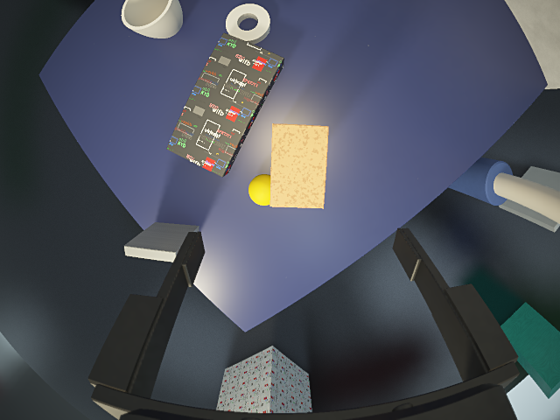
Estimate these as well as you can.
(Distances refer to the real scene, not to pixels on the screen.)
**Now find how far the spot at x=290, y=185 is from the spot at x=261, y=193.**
About 16.9 cm.

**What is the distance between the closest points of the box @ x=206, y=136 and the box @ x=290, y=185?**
About 3.8 cm.

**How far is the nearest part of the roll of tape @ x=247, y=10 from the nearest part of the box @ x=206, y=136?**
About 0.4 cm.

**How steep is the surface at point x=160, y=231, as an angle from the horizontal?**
About 90°.

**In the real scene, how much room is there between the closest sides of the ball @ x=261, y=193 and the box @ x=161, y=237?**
About 10.8 cm.

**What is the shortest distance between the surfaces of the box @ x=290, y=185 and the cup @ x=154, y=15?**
About 22.8 cm.

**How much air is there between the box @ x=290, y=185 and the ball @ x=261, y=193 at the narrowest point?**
About 0.5 cm.

